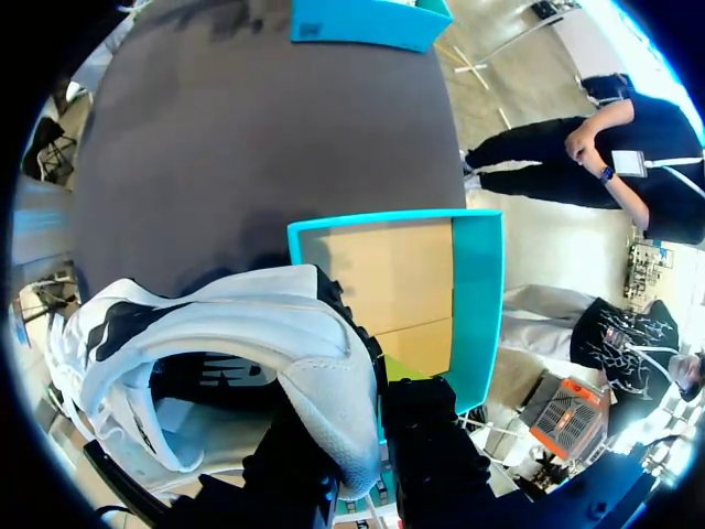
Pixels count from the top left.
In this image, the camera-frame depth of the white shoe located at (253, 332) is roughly 75 millimeters.
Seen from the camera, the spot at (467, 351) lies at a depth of 426 millimeters.
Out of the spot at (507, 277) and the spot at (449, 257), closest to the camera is the spot at (449, 257).
